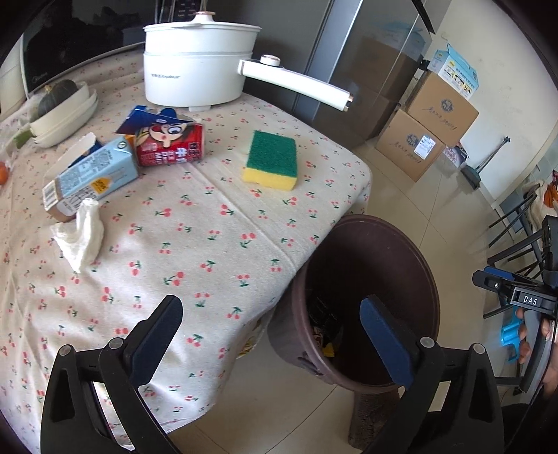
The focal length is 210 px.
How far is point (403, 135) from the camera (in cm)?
90.4
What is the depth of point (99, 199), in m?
0.189
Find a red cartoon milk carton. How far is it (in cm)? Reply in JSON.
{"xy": [167, 143], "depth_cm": 20.6}
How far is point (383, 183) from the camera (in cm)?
87.7
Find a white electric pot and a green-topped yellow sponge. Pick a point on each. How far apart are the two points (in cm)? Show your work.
White electric pot: at (198, 66), depth ≈ 25.6 cm
Green-topped yellow sponge: at (272, 161), depth ≈ 23.9 cm
Gap in the image plane ≈ 22.8 cm
Depth gap = 25.6 - 23.9 = 1.7 cm
Distance = sqrt(gap in the image plane^2 + depth gap^2) = sqrt(22.8^2 + 1.7^2) = 22.9 cm
